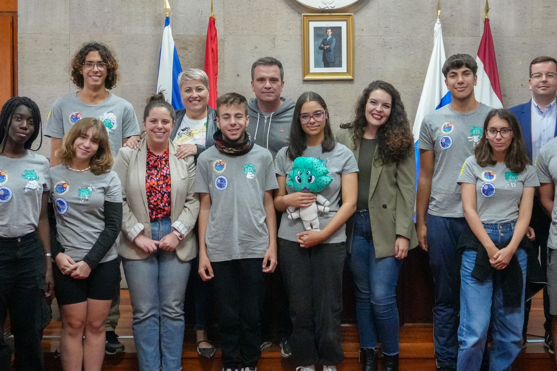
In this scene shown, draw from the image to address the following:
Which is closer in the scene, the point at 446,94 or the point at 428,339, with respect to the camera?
the point at 428,339

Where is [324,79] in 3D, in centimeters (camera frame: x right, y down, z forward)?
(39, -89, 512)

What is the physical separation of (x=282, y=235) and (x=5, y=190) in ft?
4.31

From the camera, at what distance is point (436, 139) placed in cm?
322

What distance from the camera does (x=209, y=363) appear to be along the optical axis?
3.52m

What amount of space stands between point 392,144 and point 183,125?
1209 millimetres

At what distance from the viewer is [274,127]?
3501 mm

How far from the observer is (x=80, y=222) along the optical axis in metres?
3.08

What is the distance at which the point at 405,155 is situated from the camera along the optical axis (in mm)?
3170

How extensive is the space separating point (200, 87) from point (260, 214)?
2.62 feet

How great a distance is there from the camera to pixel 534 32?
5.01 meters

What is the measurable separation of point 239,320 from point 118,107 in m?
1.40

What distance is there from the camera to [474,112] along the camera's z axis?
3.19m

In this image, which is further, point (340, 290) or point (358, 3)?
point (358, 3)

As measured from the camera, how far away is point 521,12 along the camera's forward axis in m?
5.00

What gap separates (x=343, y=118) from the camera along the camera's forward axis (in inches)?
204

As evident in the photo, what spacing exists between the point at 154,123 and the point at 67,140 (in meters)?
0.41

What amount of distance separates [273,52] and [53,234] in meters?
2.65

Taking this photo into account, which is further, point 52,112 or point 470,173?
point 52,112

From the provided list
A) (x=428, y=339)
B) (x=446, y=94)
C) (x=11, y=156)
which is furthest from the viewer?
(x=446, y=94)

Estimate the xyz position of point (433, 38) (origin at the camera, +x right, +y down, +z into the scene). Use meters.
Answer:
(1.31, -1.24, 5.07)

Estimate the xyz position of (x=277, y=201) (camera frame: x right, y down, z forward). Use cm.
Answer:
(0, 8, 322)

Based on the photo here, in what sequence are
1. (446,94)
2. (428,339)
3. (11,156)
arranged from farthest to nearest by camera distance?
(446,94) → (428,339) → (11,156)
